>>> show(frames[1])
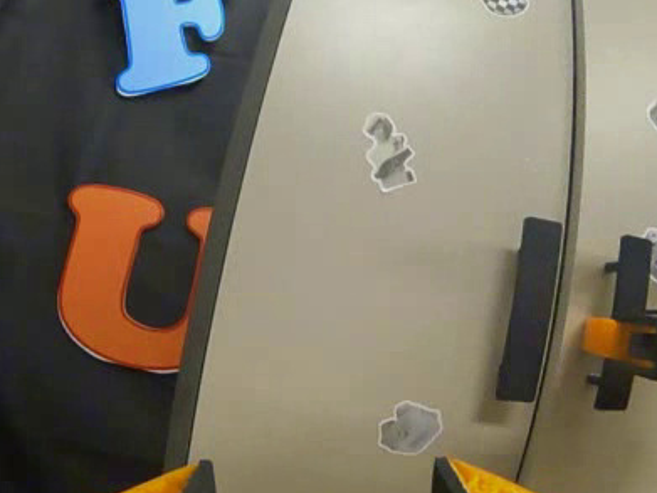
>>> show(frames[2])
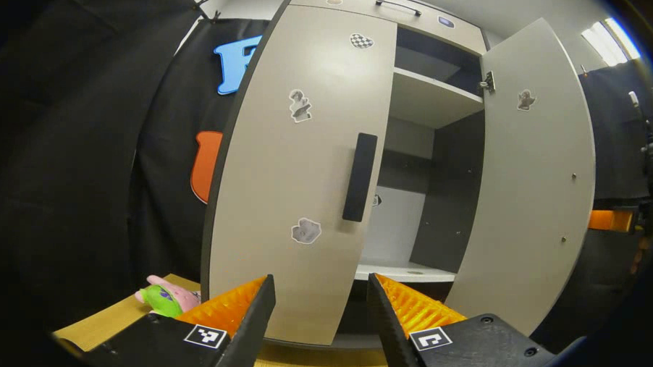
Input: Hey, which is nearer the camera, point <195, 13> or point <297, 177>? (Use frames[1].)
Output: point <297, 177>
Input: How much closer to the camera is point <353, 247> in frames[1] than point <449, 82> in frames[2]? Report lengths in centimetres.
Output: 17.4
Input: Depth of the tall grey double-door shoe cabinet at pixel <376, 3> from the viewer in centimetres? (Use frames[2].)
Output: 36.9
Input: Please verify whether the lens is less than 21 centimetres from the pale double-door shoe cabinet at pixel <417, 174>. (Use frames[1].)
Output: No.
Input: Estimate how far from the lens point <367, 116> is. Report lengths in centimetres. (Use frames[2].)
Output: 35.5
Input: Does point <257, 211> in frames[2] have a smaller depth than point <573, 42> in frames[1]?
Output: Yes.
